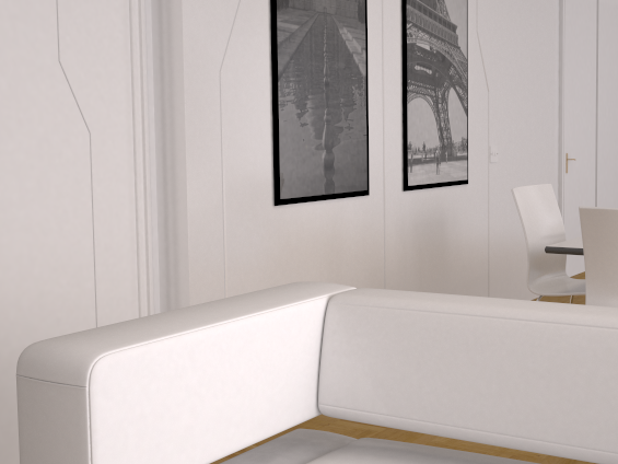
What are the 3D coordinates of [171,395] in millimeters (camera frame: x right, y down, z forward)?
(-237, 283, 1712)

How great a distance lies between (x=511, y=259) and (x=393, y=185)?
1.66 metres

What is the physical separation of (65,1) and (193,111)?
635mm

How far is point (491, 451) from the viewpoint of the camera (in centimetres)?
361

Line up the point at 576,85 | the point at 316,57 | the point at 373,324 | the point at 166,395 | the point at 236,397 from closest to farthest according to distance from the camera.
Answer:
the point at 166,395 → the point at 236,397 → the point at 373,324 → the point at 316,57 → the point at 576,85

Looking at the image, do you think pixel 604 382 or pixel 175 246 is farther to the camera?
pixel 175 246

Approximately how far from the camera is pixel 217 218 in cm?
403

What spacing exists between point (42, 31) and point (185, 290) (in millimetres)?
1130

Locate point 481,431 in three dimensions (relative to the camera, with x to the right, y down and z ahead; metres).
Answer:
(0.33, 0.38, 1.84)

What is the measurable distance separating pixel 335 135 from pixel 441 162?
110 centimetres

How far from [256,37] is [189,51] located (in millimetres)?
426

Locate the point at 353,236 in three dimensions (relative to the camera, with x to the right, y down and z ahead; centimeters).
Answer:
(23, 2, 487)

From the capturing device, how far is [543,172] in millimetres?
6877

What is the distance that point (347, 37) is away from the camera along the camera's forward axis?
15.5 ft

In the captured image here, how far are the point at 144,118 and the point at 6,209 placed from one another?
2.29 feet

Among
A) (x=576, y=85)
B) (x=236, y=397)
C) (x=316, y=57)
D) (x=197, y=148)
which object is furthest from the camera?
(x=576, y=85)

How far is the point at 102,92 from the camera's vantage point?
3.71 metres

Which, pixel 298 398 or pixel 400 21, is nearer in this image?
pixel 298 398

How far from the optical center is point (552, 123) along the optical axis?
275 inches

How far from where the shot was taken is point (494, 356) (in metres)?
1.84

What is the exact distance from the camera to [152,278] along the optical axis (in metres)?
3.92

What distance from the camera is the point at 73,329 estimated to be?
366 centimetres

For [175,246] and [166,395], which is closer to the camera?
[166,395]
